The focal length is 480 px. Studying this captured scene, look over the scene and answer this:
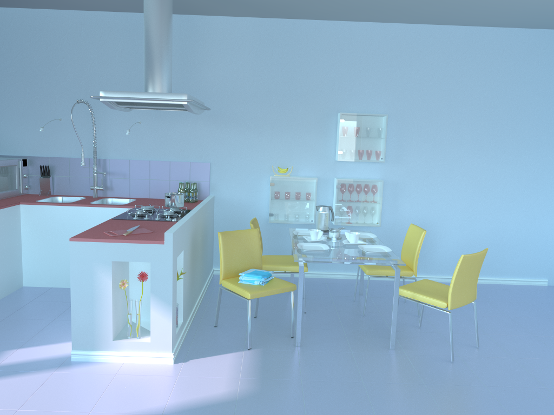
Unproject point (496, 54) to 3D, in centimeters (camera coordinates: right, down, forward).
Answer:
(210, -146, 457)

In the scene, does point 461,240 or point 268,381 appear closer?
point 268,381

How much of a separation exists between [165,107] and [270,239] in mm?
1847

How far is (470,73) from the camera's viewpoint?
15.1ft

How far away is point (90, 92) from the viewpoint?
4.60 metres

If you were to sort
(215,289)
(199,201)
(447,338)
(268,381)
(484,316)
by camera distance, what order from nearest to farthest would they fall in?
(268,381) < (447,338) < (484,316) < (215,289) < (199,201)

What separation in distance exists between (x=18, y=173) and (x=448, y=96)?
415 centimetres

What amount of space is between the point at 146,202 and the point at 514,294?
11.7 ft

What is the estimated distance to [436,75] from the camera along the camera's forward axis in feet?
15.1

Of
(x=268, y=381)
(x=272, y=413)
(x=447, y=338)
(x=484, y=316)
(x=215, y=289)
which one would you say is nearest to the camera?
(x=272, y=413)

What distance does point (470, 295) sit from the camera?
318 centimetres

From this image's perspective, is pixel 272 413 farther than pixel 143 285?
No

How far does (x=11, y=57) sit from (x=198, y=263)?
2758 millimetres

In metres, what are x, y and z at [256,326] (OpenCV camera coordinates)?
(-0.15, 0.87, 3.52)

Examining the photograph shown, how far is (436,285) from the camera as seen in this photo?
3.42 meters

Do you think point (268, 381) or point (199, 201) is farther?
point (199, 201)

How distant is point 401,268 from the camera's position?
3.87 meters

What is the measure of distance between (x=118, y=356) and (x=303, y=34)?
325cm

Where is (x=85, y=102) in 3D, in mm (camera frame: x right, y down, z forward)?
(-1764, -963, 4412)

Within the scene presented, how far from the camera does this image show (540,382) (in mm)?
2830

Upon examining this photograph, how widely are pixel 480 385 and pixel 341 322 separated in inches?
44.5

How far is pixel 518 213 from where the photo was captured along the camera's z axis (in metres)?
4.78

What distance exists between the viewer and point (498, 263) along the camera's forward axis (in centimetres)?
485
